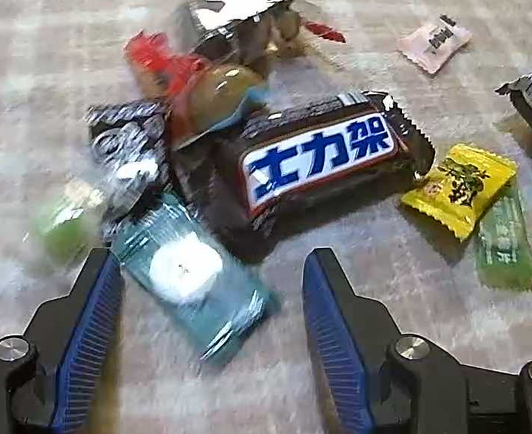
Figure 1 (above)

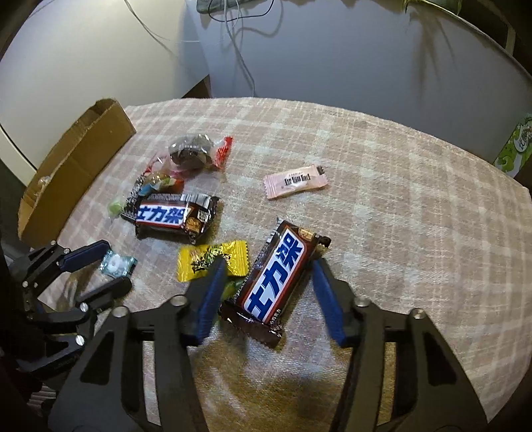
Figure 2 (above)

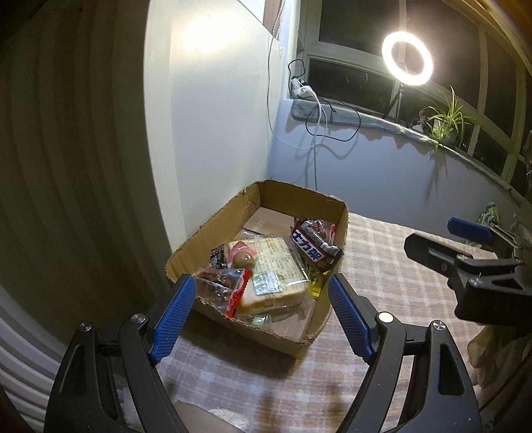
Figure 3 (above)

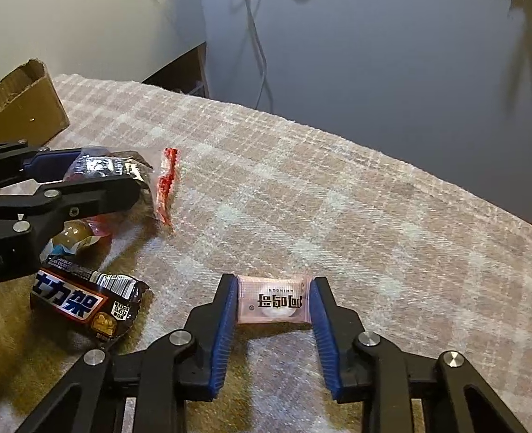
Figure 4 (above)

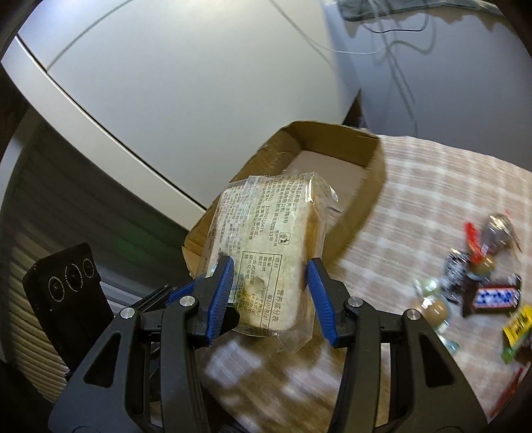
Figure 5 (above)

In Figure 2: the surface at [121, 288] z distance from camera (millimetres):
126
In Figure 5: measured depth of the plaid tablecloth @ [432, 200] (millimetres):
182
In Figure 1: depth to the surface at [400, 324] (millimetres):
133
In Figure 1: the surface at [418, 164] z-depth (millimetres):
150
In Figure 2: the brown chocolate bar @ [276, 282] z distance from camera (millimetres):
108
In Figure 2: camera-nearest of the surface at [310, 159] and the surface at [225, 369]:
surface at [225, 369]
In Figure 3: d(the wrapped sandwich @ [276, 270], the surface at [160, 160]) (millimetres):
165
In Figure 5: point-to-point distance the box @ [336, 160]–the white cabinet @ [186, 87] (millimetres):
243
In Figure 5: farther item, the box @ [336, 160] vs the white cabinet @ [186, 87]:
box
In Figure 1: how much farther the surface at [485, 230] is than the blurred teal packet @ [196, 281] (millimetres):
25
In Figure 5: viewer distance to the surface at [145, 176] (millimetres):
221
